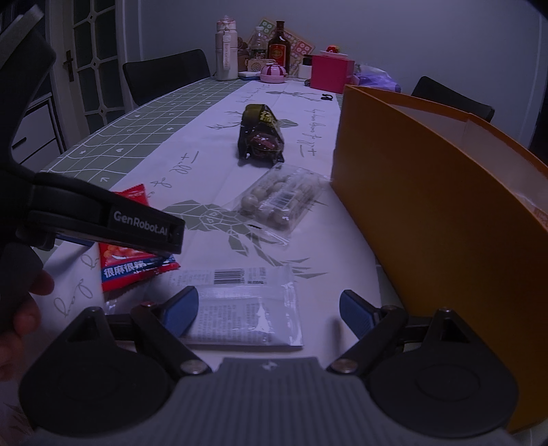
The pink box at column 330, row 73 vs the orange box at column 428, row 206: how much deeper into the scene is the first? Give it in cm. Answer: Along the optical axis, the pink box at column 330, row 73 is offset behind the orange box at column 428, row 206 by 53.6cm.
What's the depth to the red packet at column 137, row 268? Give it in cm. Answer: Seen from the camera, the red packet at column 137, row 268 lies at a depth of 16.3cm.
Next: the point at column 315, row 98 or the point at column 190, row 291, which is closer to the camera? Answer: Between the point at column 315, row 98 and the point at column 190, row 291, the lens is nearest to the point at column 190, row 291.
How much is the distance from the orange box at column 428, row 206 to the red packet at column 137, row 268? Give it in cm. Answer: The straight-line distance between the orange box at column 428, row 206 and the red packet at column 137, row 268 is 19.6cm.
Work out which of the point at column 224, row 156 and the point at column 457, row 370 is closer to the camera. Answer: Measured from the camera, the closer of the point at column 224, row 156 and the point at column 457, row 370 is the point at column 457, row 370.
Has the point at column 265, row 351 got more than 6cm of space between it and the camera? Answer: yes
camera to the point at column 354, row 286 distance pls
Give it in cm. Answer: The distance from the camera to the point at column 354, row 286 is 17.9cm.
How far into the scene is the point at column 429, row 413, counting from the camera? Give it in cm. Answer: The point at column 429, row 413 has a depth from the camera of 3.5cm.
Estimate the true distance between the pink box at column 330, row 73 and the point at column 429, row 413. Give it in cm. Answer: Measured in 3D, the distance from the pink box at column 330, row 73 to the point at column 429, row 413 is 83.7cm.
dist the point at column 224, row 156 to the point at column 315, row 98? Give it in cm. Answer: The distance of the point at column 224, row 156 from the point at column 315, row 98 is about 41.8cm.
